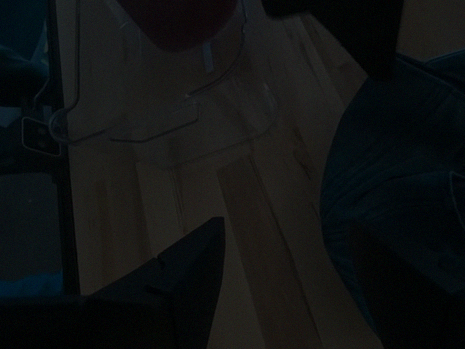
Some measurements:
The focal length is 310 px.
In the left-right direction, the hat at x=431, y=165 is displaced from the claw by 107 mm to the right.
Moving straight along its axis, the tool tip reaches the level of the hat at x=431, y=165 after 111 mm.
